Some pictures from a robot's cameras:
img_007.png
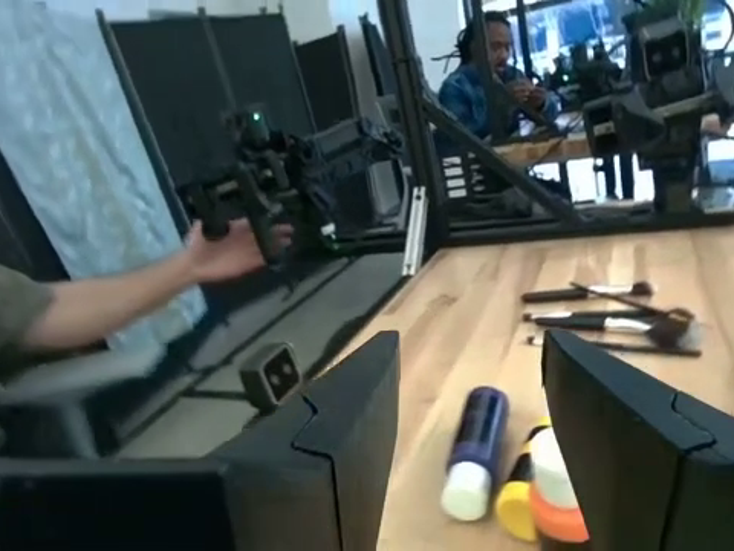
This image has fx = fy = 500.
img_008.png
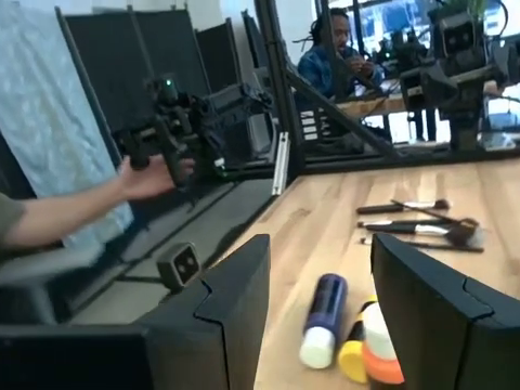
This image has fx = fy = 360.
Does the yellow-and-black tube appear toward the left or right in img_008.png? Right.
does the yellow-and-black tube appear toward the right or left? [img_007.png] Right.
